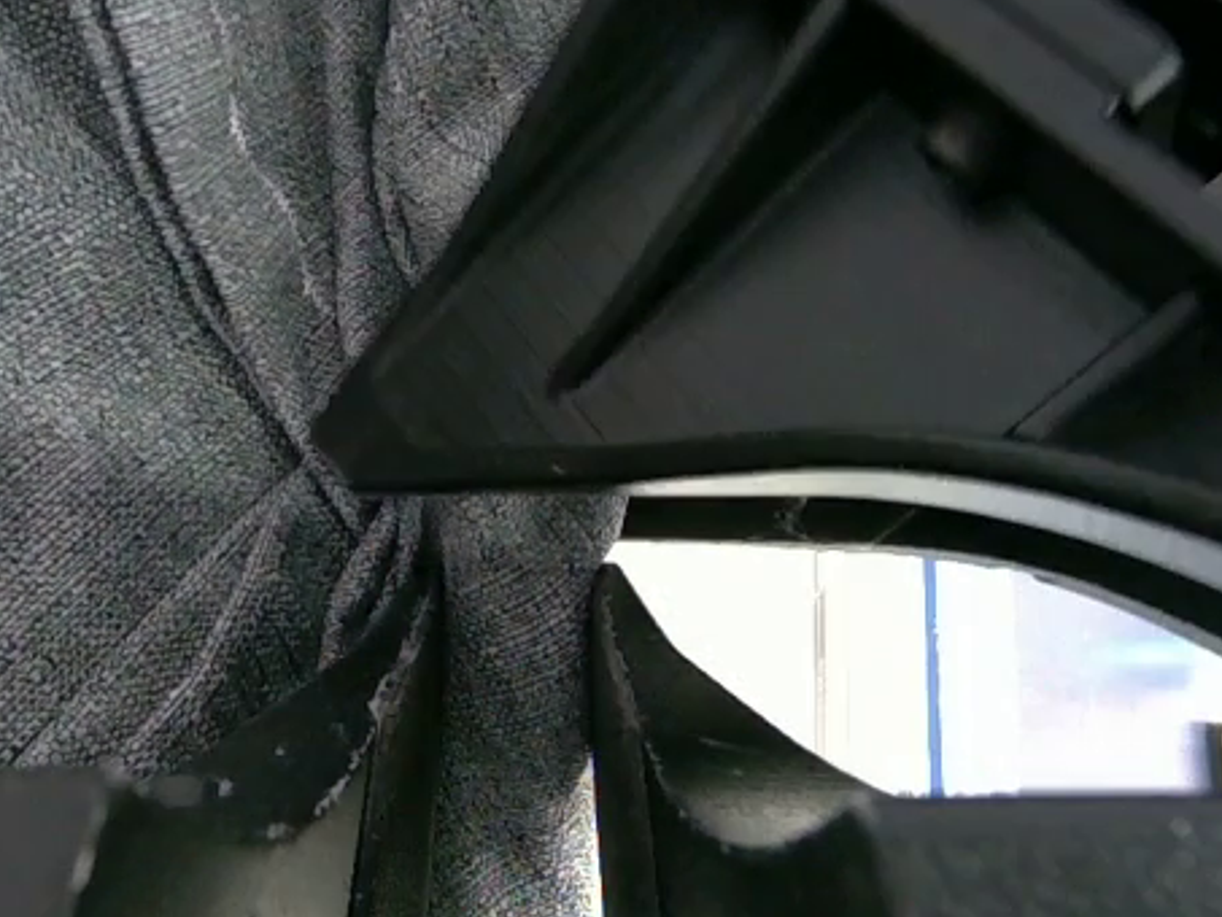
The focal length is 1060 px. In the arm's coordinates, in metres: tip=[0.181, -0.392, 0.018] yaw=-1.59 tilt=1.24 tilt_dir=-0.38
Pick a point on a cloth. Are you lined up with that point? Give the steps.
Cloth: at (63, 122)
Going straight down, the gripper lands at: (507, 590)
Gap right in the image ≈ -0.063 m
Gap up in the image ≈ 0.051 m
Image right, in the arm's axes = (cos(yaw), sin(yaw)) = (cos(-1.59), sin(-1.59)) = (-0.019, -1.000)
Image up, in the arm's axes = (-sin(yaw), cos(yaw)) = (1.000, -0.019)
Move = gap right × image right + gap up × image up = -0.063 × (-0.019, -1.000) + 0.051 × (1.000, -0.019) = (0.052, 0.062) m
Target = tip + move = (0.181, -0.392) + (0.052, 0.062) = (0.233, -0.330) m
Distance to move = √(0.052² + 0.062²) = 0.081 m
Lined up (within 0.02 m)? 0.081 ≥ 0.02, so no
